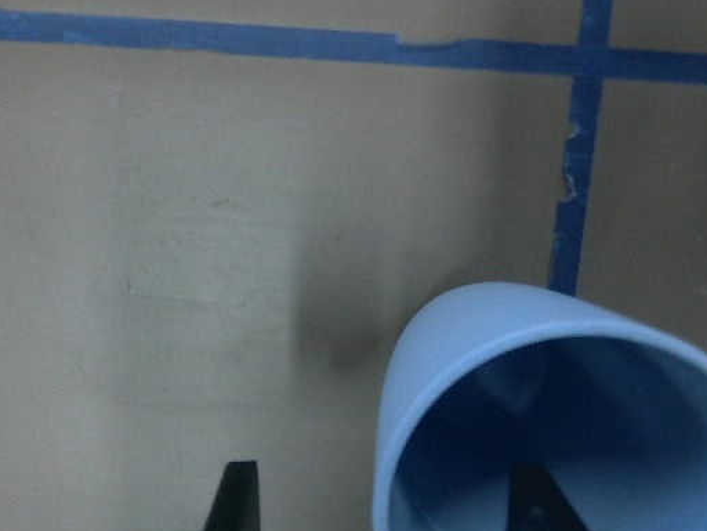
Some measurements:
- camera-to-surface at x=374, y=250 distance (cm): 22.3
- the surface at x=453, y=180 observed depth (cm): 22.0
- d(the surface at x=13, y=324, the surface at x=336, y=22) (cm): 15.5
- closer to viewer the surface at x=207, y=335 vs the surface at x=448, y=498: surface at x=448, y=498
- range the surface at x=448, y=498 to the surface at x=207, y=335 (cm): 9.8
